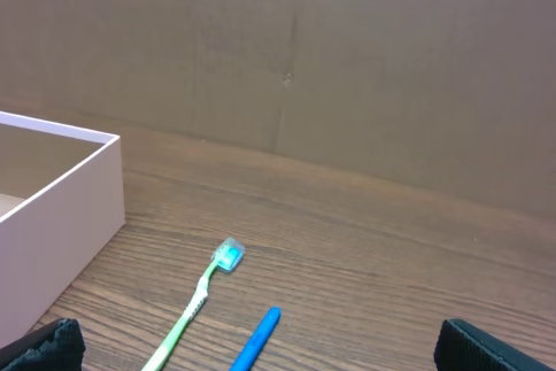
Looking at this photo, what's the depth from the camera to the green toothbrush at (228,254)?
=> 376 mm
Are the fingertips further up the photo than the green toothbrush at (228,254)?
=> no
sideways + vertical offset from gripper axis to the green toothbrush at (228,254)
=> left 28 mm, down 130 mm
